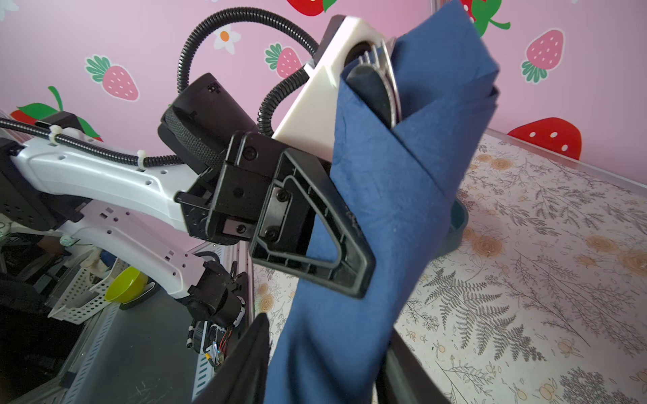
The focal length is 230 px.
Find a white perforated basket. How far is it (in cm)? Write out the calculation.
Position in the image: (82, 289)
Endpoints: (72, 279), (108, 304)
Apparent size = √((108 - 72)² + (304 - 279)²) = 44 px
Actual size ≈ 14.3 cm
Distance from the camera = focal length × actual size / apparent size = 230 × 14.3 / 44 = 74.8 cm
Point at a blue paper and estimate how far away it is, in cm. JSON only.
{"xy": [398, 170], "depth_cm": 7.1}
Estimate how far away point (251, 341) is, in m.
0.076
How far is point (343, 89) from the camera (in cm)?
9.8
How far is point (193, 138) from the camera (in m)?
0.180
